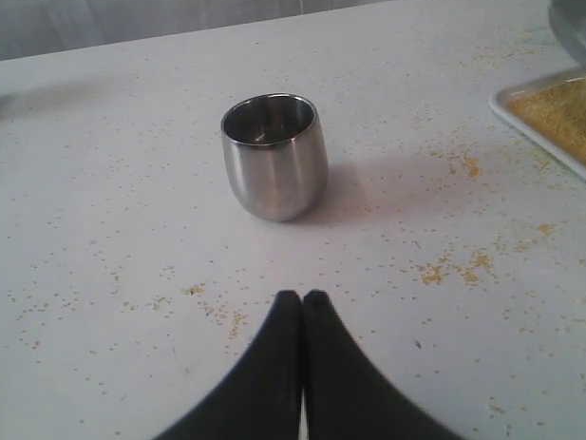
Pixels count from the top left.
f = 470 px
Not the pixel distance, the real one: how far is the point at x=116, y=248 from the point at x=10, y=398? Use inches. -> roughly 4.6 inches
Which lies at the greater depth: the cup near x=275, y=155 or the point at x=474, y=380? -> the cup near x=275, y=155
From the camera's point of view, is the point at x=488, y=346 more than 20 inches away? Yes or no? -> no
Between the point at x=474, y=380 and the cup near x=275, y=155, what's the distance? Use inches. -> roughly 6.8 inches
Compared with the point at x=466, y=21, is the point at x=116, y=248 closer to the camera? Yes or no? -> yes
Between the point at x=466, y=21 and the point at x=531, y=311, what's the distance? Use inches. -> roughly 17.1 inches
